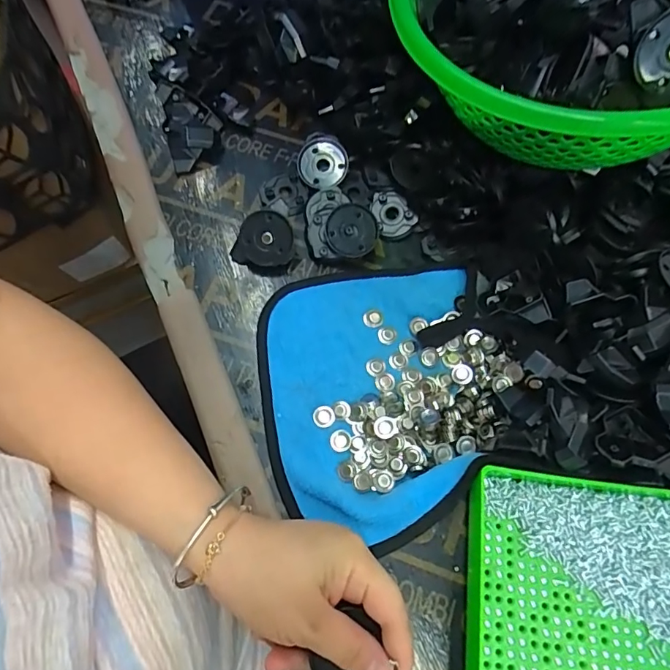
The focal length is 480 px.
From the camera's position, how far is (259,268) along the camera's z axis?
1.269ft

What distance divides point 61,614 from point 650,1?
1.373 ft

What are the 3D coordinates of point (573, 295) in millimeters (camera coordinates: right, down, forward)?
(155, -25, 309)

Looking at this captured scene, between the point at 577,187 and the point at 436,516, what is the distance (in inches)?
10.02

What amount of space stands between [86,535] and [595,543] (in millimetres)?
303

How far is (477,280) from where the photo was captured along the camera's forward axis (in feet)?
1.188

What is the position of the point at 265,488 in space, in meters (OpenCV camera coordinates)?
(-0.047, 0.104, 0.323)

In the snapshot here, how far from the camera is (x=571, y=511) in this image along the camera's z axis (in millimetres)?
305

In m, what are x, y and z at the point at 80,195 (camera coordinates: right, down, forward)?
(-0.293, -0.160, 0.549)

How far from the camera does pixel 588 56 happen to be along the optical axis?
24.2cm

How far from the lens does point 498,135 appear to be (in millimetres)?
307

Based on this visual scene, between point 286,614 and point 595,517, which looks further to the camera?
point 595,517

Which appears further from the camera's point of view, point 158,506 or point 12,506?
point 158,506

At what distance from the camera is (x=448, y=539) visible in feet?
1.049

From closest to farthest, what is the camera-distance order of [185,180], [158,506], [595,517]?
1. [158,506]
2. [595,517]
3. [185,180]

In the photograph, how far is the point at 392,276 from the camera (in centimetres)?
37.9

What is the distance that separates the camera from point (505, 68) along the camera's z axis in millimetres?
313

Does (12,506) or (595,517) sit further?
(595,517)

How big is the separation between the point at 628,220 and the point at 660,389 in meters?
0.118

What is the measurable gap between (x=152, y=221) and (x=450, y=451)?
0.295 m

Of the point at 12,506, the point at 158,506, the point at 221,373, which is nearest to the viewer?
the point at 12,506

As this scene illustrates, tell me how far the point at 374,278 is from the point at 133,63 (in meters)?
0.320

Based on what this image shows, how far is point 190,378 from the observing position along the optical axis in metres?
0.360
